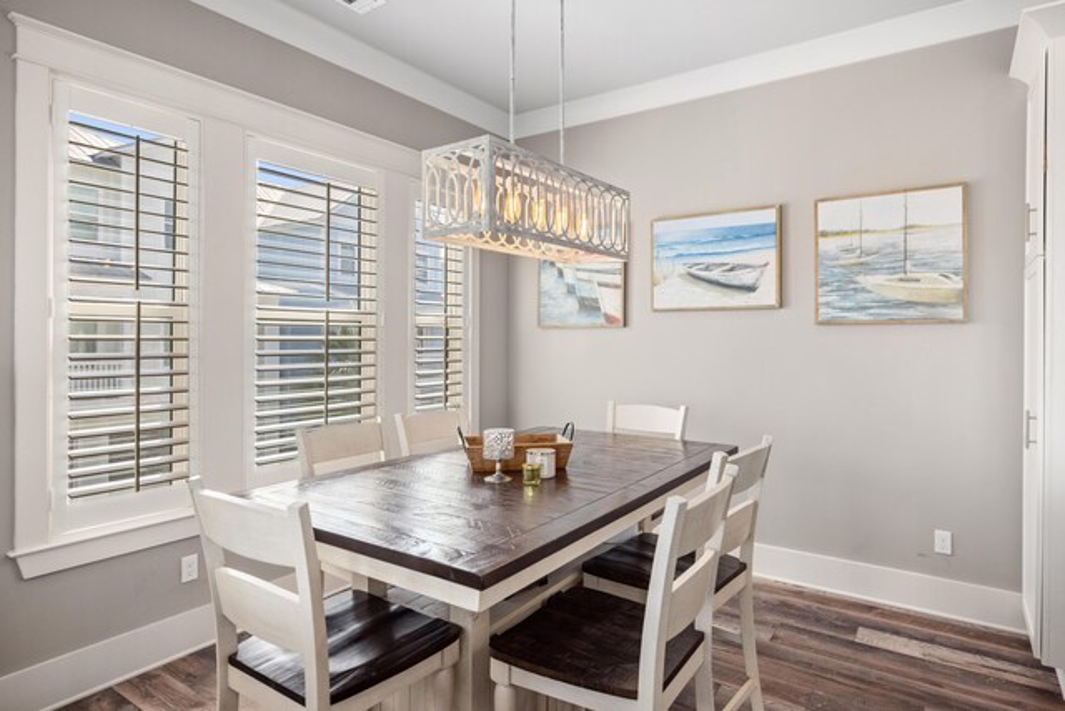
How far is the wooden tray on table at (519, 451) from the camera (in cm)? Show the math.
Opposite edges: (461, 448), (573, 443)
Actual span ≈ 39.6 cm
Apparent span = √((573 − 461)² + (448 − 443)²) = 112 px
Focal length ≈ 620 px
Depth = focal length × actual span / apparent span = 620 × 39.6 / 112 = 219.2 cm
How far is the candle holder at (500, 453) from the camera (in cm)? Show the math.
Opposite edges: (498, 427), (497, 484)
Actual span ≈ 19.2 cm
Apparent span = √((498 − 497)² + (484 − 427)²) = 57 px
Depth = focal length × actual span / apparent span = 620 × 19.2 / 57 = 208.8 cm
